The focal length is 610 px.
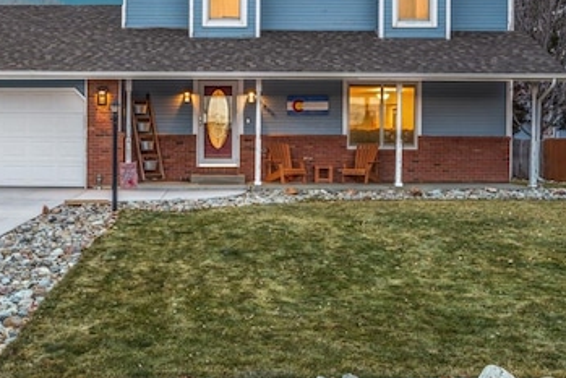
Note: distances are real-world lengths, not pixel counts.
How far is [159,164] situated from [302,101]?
3467mm

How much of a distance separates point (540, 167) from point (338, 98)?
31.3 ft

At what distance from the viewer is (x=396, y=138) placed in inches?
536

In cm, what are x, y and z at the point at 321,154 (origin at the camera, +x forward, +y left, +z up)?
(1391, -84, 77)

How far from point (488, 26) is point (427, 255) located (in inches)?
389

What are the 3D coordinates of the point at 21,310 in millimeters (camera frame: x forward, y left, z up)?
(4438, 1954, -913)

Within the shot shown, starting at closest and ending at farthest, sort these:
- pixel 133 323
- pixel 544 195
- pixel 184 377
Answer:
pixel 184 377, pixel 133 323, pixel 544 195

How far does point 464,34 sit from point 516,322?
11.1 meters

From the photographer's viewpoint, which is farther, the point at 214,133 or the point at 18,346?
the point at 214,133

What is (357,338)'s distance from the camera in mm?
4120

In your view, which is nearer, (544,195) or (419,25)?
(544,195)

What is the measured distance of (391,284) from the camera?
17.9 ft

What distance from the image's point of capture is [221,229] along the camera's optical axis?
741 cm

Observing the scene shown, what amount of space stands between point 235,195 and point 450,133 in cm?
583

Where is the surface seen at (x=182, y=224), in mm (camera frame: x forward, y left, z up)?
(7676, 1275, -449)

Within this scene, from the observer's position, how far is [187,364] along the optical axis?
3.57m

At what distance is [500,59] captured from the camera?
13232 millimetres

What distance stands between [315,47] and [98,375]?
10874 millimetres

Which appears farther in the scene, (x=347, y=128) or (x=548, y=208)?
(x=347, y=128)

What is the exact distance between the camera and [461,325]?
14.6 feet

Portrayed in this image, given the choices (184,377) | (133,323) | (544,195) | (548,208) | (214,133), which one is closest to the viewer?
(184,377)

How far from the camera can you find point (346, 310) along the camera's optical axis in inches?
185

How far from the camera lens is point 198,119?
44.4ft
